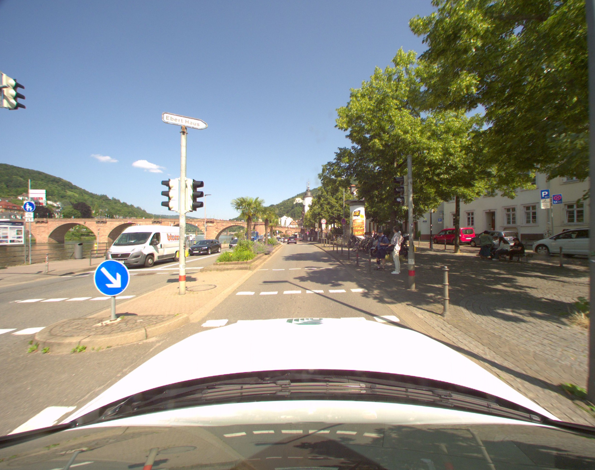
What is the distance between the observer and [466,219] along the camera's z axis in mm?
27665

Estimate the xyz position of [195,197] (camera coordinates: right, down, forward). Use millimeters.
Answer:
(-2912, -997, 6114)

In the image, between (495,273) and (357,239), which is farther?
(357,239)

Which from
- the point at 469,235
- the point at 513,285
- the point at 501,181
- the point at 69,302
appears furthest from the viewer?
the point at 469,235

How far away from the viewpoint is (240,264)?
1088 cm

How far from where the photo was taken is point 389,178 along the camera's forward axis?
33.3 ft

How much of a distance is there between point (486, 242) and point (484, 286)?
24.4 feet

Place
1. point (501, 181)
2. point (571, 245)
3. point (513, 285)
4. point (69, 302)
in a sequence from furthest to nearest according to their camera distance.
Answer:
point (571, 245) > point (501, 181) > point (513, 285) > point (69, 302)

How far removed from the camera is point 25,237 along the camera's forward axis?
41.1 feet

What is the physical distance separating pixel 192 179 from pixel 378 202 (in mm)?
8950

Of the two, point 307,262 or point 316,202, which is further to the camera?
point 316,202

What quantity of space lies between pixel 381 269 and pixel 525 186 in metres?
10.6

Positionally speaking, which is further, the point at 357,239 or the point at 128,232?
the point at 357,239

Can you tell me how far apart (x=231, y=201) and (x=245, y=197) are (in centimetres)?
97

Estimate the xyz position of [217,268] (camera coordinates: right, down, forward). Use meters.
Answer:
(-3.80, 1.56, 10.06)

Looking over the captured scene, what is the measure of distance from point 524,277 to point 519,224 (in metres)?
21.1

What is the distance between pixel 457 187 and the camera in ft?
37.6

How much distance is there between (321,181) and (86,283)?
34.5ft

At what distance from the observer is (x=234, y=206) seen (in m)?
15.5

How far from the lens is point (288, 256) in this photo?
51.1 ft

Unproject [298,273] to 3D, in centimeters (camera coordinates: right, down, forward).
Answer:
(-14, 156, 876)

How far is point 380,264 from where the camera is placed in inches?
402

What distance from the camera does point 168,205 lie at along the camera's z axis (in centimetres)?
587
